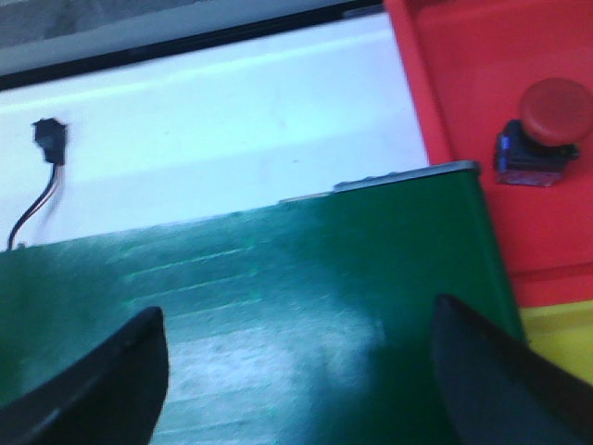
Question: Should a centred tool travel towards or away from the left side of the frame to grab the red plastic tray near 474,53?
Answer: Away from

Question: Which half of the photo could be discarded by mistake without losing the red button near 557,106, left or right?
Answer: Left

